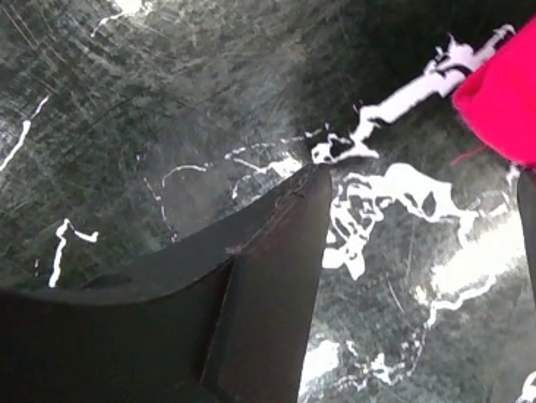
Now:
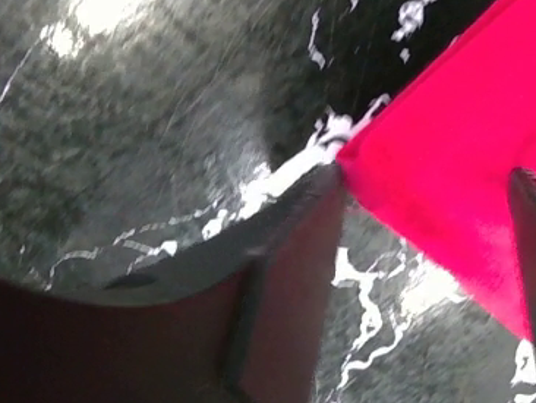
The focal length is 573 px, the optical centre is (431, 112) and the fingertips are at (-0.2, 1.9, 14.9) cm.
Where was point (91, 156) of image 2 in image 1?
[212, 67]
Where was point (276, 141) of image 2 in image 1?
[394, 65]
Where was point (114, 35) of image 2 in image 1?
out of view
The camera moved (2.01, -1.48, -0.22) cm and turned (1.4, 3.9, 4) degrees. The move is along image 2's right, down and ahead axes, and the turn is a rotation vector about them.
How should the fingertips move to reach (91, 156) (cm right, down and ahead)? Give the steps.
In image 1: (212, 67)
Lens distortion: small
Without the rotation = (212, 67) rotated by (-1.4, -3.9, -4) degrees = (164, 97)
Shift in x = 164 - 91 = 73 px
Pixels from centre = 164 - 431 = -267 px
Depth = (focal length * move right - pixels from centre * move ahead) / shift = (573 * 2.01 - (-267) * (-0.22)) / 73 = (1151.73 - 58.74) / 73 = 1092.99 / 73 = 15.0 cm
Right of the camera = (x - centre x) * depth / focal length = (91 - 431) * 15.0 / 573 = -8.9 cm
Down from the camera = (y - centre y) * depth / focal length = (156 - 112) * 15.0 / 573 = 1.2 cm
Offset = (right, down, depth) - fingertips = (-8.9, 1.2, 15.0) - (-0.2, 1.9, 14.9) = (-8.7, -0.7, 0.1) cm
Would closing now pinch that exact spot? no
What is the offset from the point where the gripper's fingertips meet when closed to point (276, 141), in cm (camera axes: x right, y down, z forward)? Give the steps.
In image 1: (394, 65)
Lens distortion: small
Without the rotation = (394, 65) rotated by (-1.4, -3.9, -4) degrees = (352, 83)
Shift in x = 352 - 276 = 76 px
Pixels from centre = 352 - 431 = -79 px
Depth = (focal length * move right - pixels from centre * move ahead) / shift = (573 * 2.01 - (-79) * (-0.22)) / 76 = (1151.73 - 17.38) / 76 = 1134.35 / 76 = 14.9 cm
Right of the camera = (x - centre x) * depth / focal length = (276 - 431) * 14.9 / 573 = -4.0 cm
Down from the camera = (y - centre y) * depth / focal length = (141 - 112) * 14.9 / 573 = 0.8 cm
Offset = (right, down, depth) - fingertips = (-4.0, 0.8, 14.9) - (-0.2, 1.9, 14.9) = (-3.8, -1.1, 0.0) cm
Would closing now pinch that exact spot? maybe
